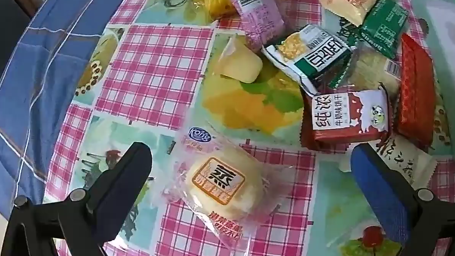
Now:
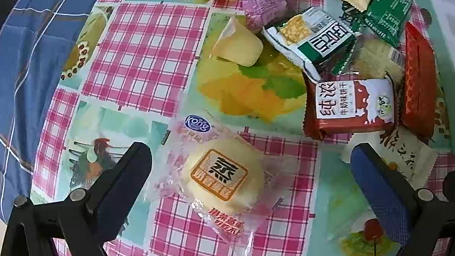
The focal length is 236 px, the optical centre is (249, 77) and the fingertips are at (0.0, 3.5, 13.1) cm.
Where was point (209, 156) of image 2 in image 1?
[209, 164]
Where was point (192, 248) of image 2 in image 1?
[195, 253]
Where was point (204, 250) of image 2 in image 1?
[207, 255]
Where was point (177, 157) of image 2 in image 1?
[180, 164]
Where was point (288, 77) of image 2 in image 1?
[288, 92]
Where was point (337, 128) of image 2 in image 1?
[333, 139]
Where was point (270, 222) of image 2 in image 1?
[269, 228]
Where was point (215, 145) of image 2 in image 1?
[215, 154]
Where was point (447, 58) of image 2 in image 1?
[446, 65]
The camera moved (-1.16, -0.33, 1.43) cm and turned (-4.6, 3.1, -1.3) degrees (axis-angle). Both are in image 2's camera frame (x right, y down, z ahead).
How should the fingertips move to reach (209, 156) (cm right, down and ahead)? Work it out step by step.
In image 1: (209, 164)
Lens distortion: too large to triangulate
Depth: about 14.1 cm
Right of the camera: about -2.5 cm
Down from the camera: about 5.0 cm
Offset = (right, down, depth) - fingertips = (-2.5, 5.0, 14.1) - (0.0, 3.5, 13.1) = (-2.5, 1.5, 1.0) cm
Between the fingers? maybe
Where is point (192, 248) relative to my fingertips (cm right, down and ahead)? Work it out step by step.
In image 1: (195, 253)
Lens distortion: too large to triangulate
Depth: about 15.0 cm
Right of the camera: about -4.7 cm
Down from the camera: about 13.9 cm
Offset = (right, down, depth) - fingertips = (-4.7, 13.9, 15.0) - (0.0, 3.5, 13.1) = (-4.7, 10.4, 1.9) cm
Between the fingers? no
